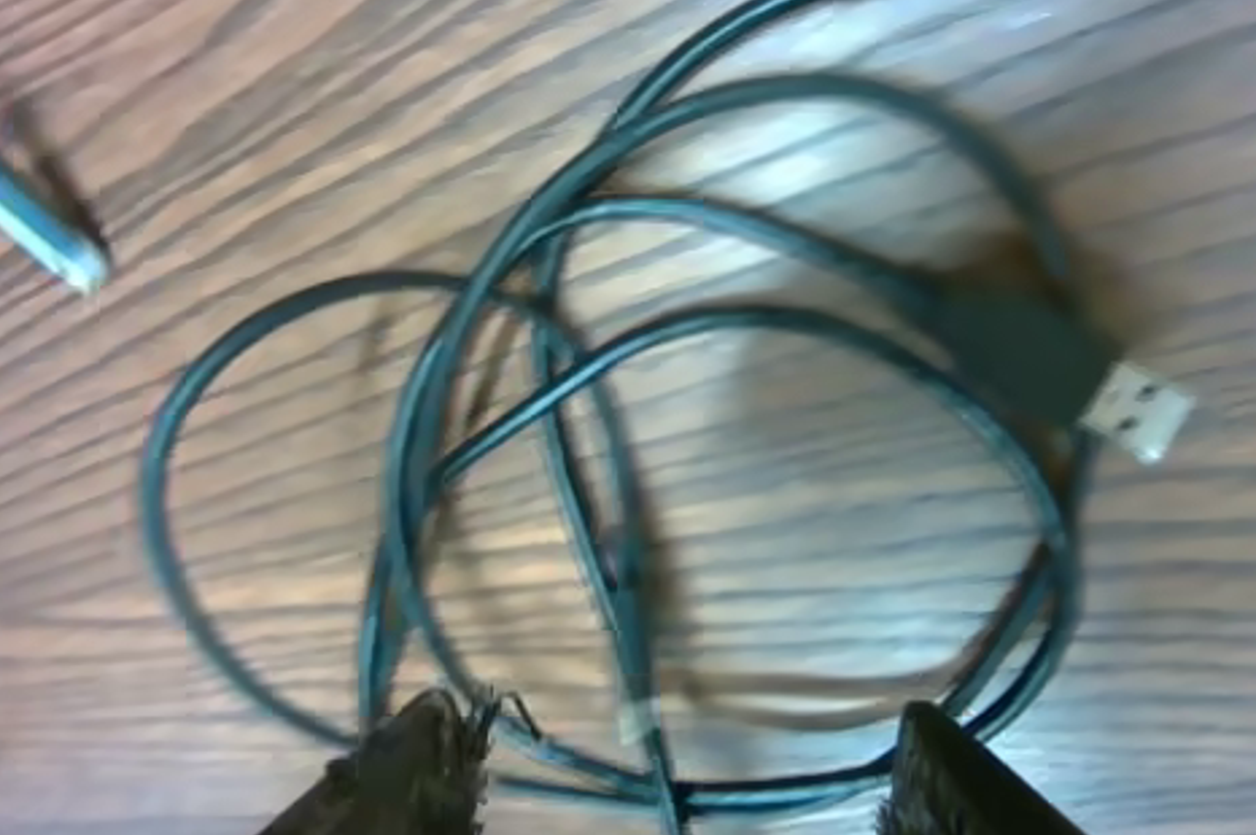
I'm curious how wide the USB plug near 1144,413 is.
16 mm

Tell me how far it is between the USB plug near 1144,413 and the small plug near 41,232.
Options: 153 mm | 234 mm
234 mm

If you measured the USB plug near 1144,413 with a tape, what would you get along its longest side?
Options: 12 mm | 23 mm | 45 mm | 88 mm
45 mm

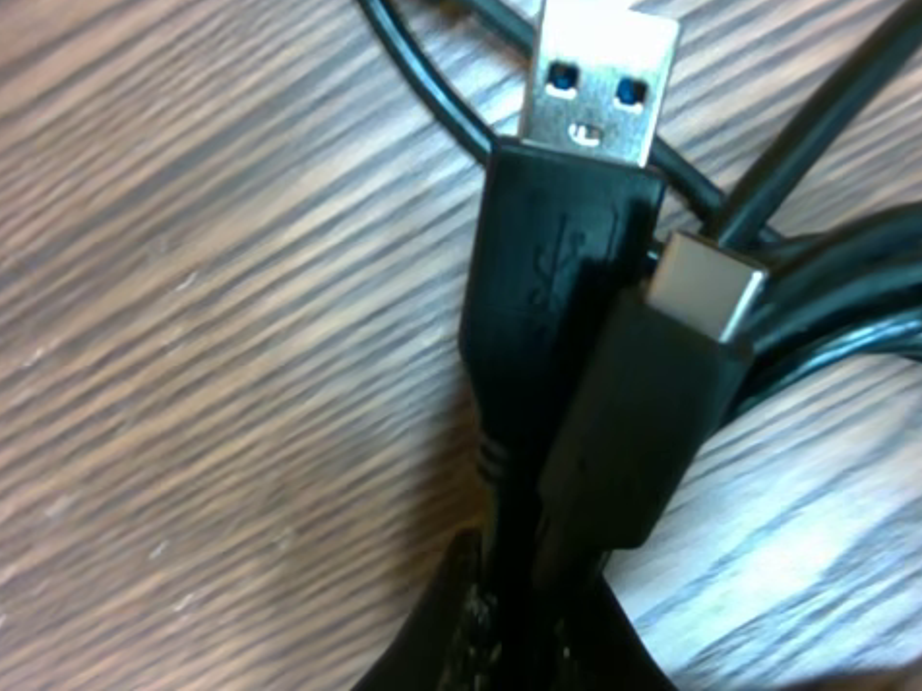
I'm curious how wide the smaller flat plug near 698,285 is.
13 mm

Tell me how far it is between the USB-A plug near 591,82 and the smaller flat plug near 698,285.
24 mm

